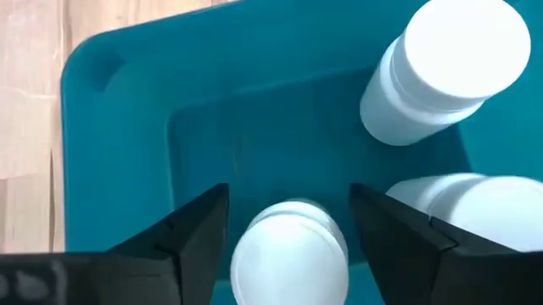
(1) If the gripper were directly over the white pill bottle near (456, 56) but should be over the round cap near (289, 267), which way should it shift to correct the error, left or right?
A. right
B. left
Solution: B. left
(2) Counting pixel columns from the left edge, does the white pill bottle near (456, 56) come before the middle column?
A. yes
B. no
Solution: B. no
